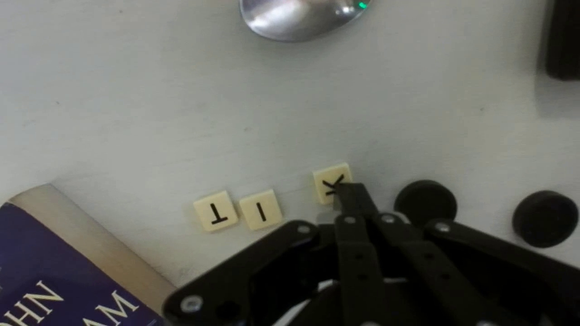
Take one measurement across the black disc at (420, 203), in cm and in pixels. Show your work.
Real span ≈ 3.1 cm
Edge pixels: (394, 210), (454, 195)
Span in the image = √((454 - 394)² + (210 - 195)²) = 62 px
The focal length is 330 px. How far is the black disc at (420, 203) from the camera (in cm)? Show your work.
Distance = focal length × real span / span in the image = 330 × 3.1 / 62 = 16.5 cm
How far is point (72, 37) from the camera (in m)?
0.149
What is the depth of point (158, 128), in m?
0.162
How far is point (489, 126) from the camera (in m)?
0.166
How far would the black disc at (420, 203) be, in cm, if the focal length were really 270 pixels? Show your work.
Distance = focal length × real span / span in the image = 270 × 3.1 / 62 = 13.5 cm
